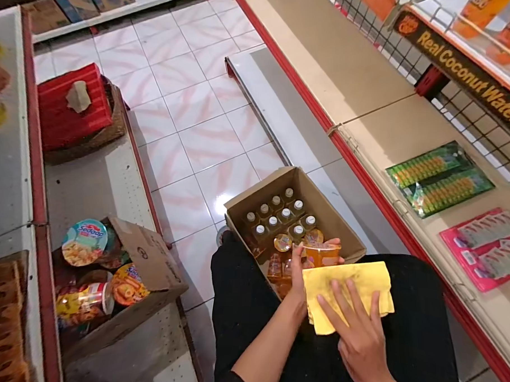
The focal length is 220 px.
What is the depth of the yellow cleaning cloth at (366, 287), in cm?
39.2
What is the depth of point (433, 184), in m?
0.649
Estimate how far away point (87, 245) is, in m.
0.543
